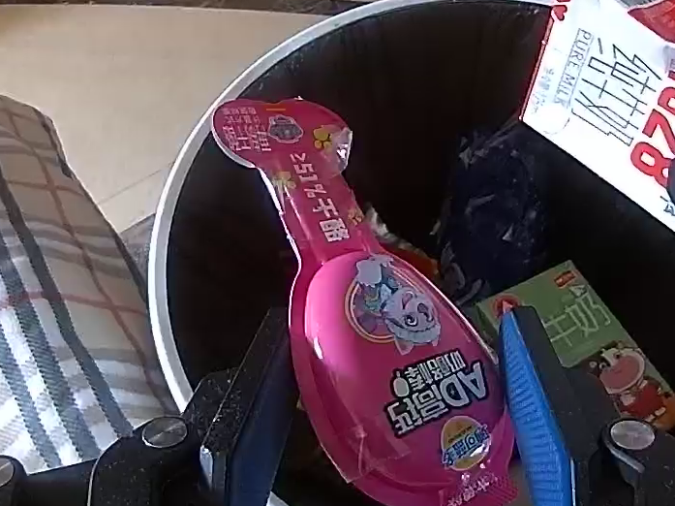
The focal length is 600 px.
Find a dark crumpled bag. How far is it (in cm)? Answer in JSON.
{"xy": [493, 183], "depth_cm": 24.9}
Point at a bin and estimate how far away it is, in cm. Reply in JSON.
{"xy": [194, 154], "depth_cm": 17.6}
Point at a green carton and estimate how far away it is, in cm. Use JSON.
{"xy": [579, 338], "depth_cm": 21.8}
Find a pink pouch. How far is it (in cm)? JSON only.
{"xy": [385, 338], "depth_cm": 10.8}
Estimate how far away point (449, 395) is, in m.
0.10
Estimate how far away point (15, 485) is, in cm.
6.1
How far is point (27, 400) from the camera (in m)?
0.14
